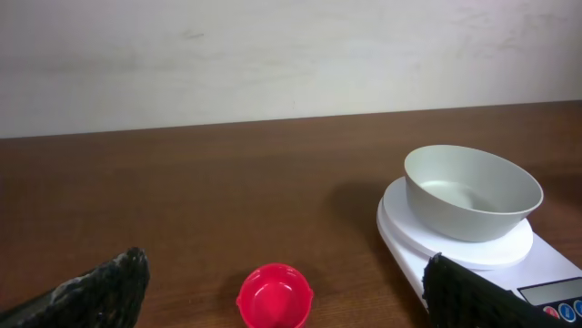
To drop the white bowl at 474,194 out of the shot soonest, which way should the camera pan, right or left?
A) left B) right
A

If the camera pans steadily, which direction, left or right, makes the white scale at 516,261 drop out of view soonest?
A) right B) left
B

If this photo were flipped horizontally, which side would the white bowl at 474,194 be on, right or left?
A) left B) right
A

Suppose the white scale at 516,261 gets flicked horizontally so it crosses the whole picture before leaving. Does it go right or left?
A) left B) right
A

